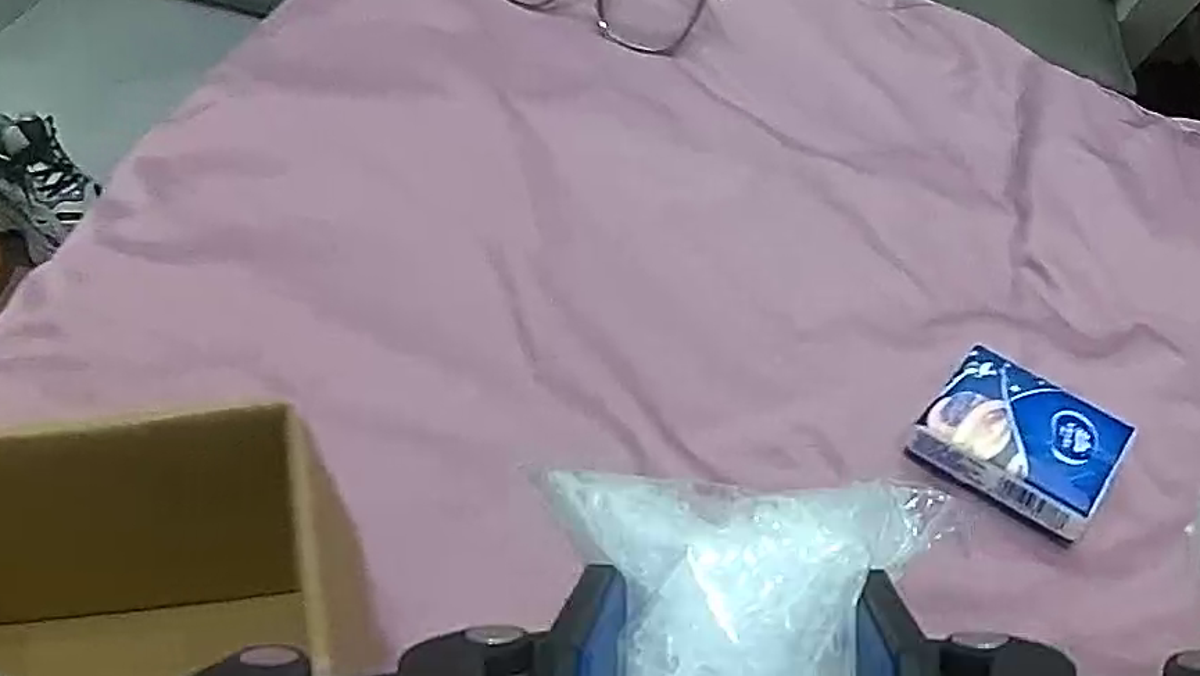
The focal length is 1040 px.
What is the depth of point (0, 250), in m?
0.92
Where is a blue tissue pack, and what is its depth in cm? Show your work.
Pixel: (1009, 432)
Edge pixels: (940, 396), (1107, 488)
Apparent size = √((1107 − 940)² + (488 − 396)²) = 191 px
True size ≈ 7.0 cm
Depth = focal length × true size / apparent size = 1040 × 7.0 / 191 = 38.1 cm
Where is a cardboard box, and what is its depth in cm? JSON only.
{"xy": [99, 564], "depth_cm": 24.9}
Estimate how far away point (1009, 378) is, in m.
0.38
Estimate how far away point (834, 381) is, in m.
0.39
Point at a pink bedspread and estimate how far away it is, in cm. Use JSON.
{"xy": [500, 244], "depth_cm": 40.1}
